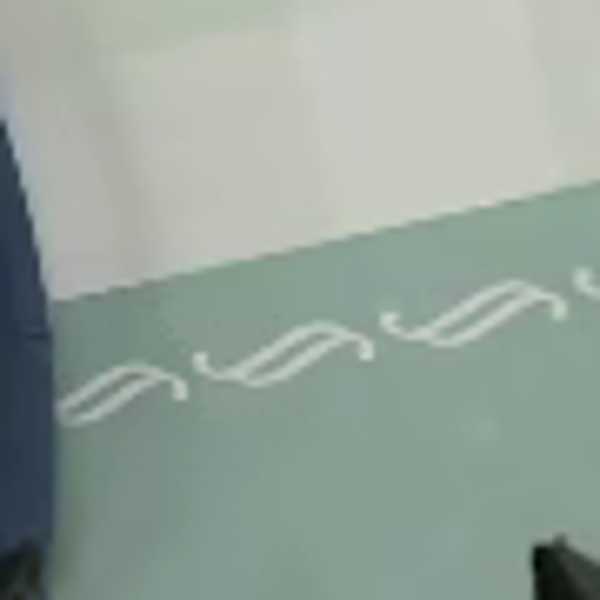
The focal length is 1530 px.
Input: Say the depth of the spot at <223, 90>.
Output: 27.6 cm
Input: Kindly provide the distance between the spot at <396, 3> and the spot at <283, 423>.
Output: 8.1 cm
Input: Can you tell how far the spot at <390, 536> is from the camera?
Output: 29.2 cm
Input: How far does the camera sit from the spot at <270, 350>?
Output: 28.6 cm
